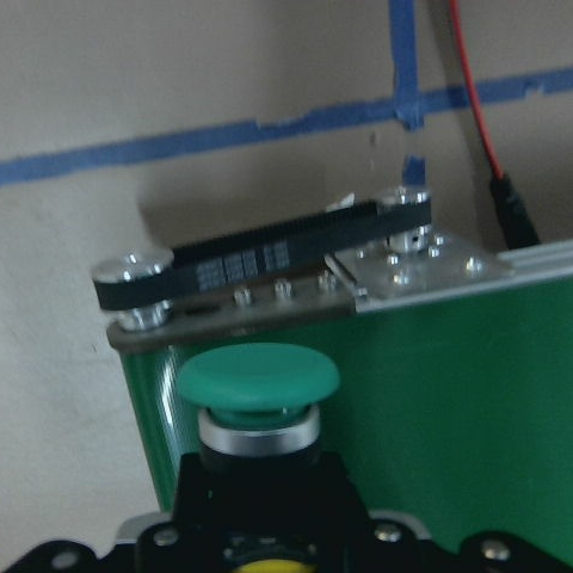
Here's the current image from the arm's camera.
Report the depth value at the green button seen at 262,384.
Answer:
0.139 m or so.
